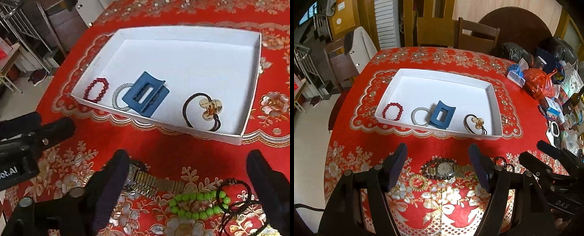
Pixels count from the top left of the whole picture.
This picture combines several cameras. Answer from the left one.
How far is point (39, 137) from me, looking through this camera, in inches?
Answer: 5.3 in.
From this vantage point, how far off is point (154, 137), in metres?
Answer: 0.303 m.
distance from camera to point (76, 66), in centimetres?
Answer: 51.3 cm.
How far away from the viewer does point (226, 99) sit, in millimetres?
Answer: 281 mm.
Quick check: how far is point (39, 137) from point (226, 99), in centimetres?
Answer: 25.8 cm.
